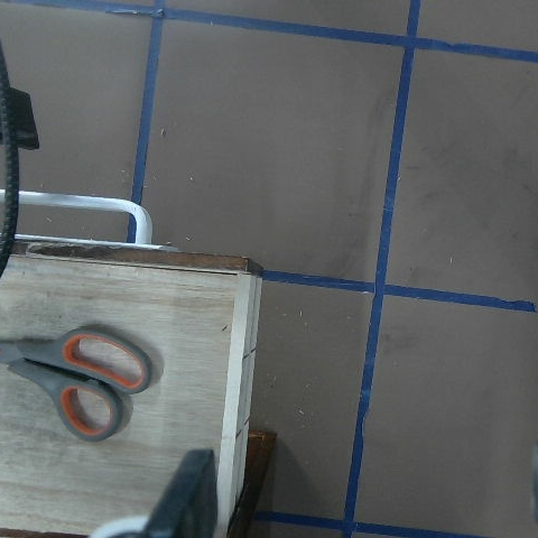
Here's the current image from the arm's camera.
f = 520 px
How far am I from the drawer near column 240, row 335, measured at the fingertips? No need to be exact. 20 cm
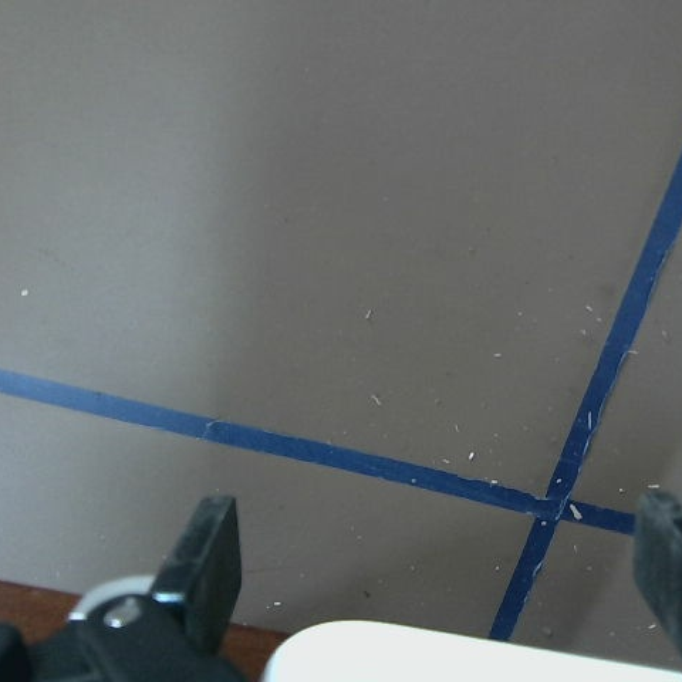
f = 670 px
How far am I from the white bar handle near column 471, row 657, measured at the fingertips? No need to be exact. 6 cm
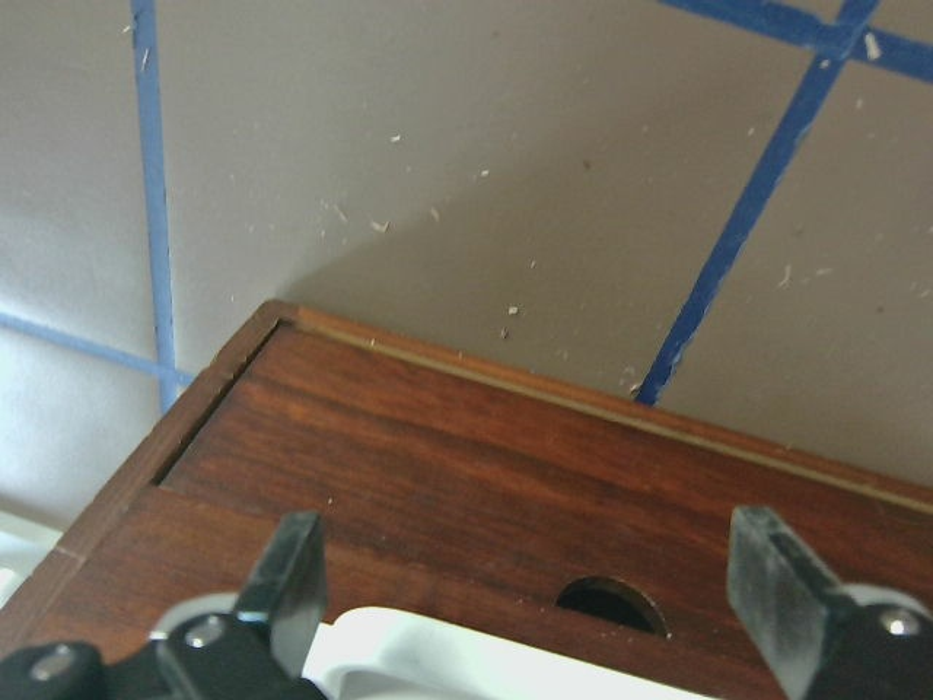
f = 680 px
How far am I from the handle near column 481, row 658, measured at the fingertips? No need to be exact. 4 cm
